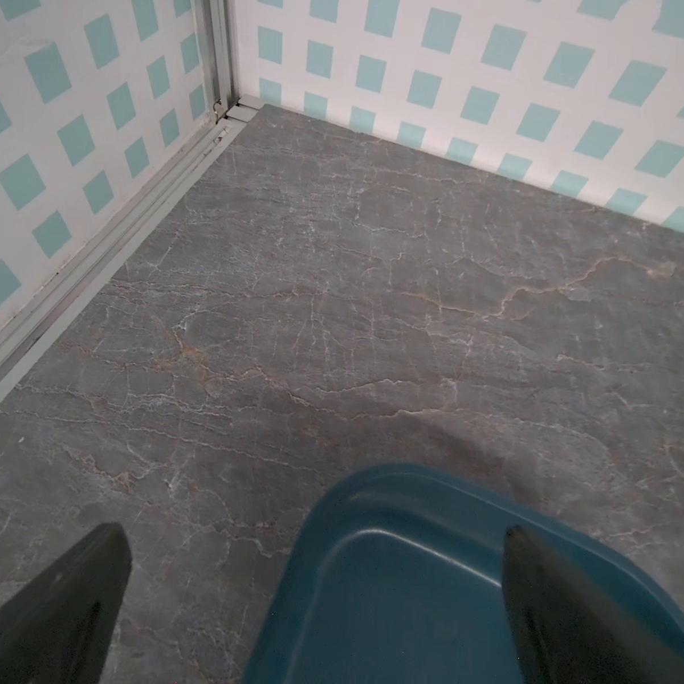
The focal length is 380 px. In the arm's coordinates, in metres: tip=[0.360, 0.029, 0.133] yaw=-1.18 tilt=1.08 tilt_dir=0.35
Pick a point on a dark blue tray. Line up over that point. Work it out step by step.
Dark blue tray: at (386, 606)
Where the gripper would land: (291, 584)
Error right in the image ≈ 0.049 m
Error up in the image ≈ -0.008 m
Image right, in the arm's axes = (cos(yaw), sin(yaw)) = (cos(-1.18), sin(-1.18)) = (0.381, -0.925)
Image up, in the arm's axes = (-sin(yaw), cos(yaw)) = (0.925, 0.381)
Move = error right · image right + error up · image up = 0.049 · (0.381, -0.925) + (-0.008) · (0.925, 0.381) = (0.011, -0.048) m
Goal = tip + move = (0.360, 0.029) + (0.011, -0.048) = (0.371, -0.019) m
Distance to move = √(0.011² + (-0.048)²) = 0.049 m
Lined up already (within 0.02 m)? 0.049 ≥ 0.02, so no
